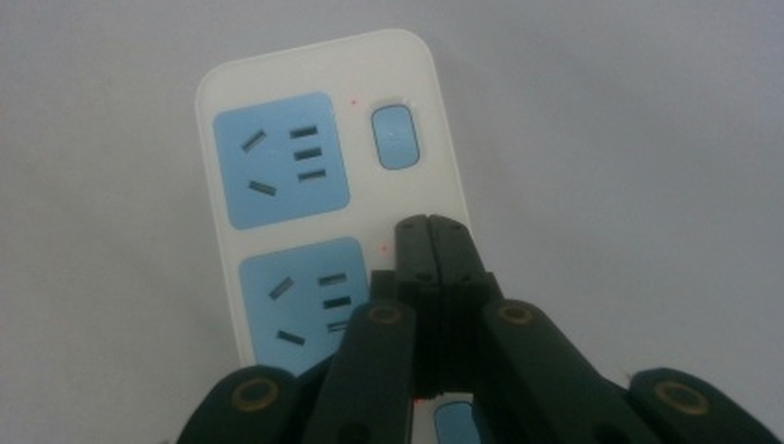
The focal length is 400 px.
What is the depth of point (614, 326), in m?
0.139
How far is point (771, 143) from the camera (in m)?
0.143
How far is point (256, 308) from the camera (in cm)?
11.0
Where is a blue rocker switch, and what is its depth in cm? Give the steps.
Position in the image: (396, 135)
Edges: (389, 107), (401, 166)
Size in the image = √((401 − 389)² + (166 − 107)²) = 60 px
Physical size ≈ 1.8 cm
Distance = focal length × physical size ÷ size in the image = 400 × 1.8 ÷ 60 = 12.0 cm
